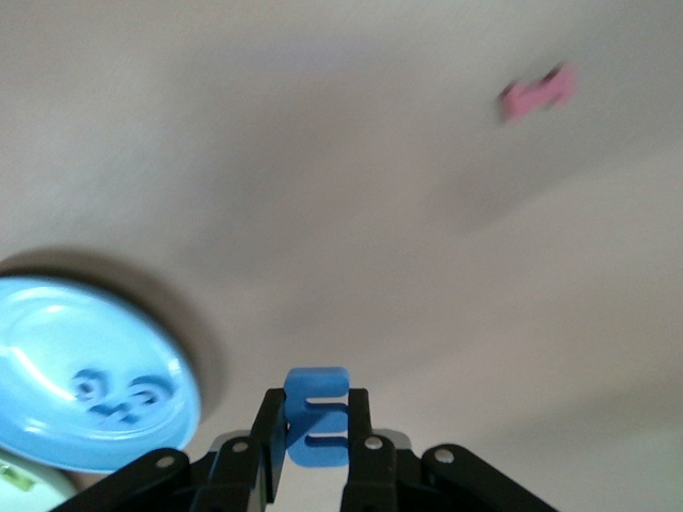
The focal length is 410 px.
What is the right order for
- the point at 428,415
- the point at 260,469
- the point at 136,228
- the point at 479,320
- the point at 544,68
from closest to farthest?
the point at 260,469 < the point at 544,68 < the point at 136,228 < the point at 479,320 < the point at 428,415

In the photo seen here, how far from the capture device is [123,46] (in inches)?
8.40

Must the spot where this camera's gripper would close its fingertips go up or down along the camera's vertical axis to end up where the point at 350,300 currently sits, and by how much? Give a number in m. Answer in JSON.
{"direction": "up", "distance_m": 0.030}

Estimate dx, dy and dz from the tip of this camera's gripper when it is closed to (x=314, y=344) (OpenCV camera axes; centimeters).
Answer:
(-1.2, 0.5, 14.8)

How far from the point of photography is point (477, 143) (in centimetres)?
23.3

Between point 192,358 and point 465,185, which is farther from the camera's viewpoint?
point 192,358

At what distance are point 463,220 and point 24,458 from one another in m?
0.44

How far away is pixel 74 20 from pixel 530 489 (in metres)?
0.51

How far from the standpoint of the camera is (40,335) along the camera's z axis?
0.30 metres

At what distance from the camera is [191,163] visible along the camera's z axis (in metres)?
0.24

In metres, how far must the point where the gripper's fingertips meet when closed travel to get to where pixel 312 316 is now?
0.14

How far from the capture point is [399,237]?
26.4 centimetres

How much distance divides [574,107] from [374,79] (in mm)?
110

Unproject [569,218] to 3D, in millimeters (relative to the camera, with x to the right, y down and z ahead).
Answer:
(139, -24, 254)

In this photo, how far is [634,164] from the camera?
0.774 ft

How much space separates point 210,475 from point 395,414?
0.884ft

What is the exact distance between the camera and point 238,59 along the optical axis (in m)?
0.21

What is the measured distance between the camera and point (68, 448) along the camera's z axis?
35.8cm

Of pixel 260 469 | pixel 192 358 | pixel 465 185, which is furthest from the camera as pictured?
pixel 192 358

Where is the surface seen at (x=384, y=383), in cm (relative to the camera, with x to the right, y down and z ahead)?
(3.3, 10.1, 33.0)

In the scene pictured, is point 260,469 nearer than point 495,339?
Yes

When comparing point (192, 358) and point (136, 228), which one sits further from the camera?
point (192, 358)

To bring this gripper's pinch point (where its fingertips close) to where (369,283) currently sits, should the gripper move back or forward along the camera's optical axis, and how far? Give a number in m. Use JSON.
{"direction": "forward", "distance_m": 0.119}

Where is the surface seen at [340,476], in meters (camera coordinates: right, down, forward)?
(-0.003, 0.209, 0.393)

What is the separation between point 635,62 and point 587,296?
0.15 metres

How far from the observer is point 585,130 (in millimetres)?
227

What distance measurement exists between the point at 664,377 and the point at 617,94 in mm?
230
